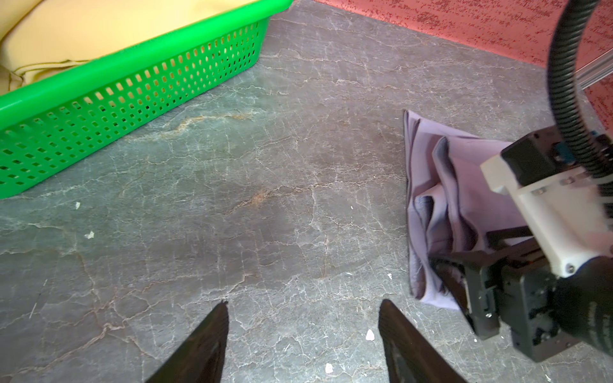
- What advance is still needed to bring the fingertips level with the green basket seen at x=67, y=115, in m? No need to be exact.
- The green basket seen at x=67, y=115: 0.09 m.
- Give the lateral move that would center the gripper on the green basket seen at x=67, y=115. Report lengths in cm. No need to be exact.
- It's 16 cm left.
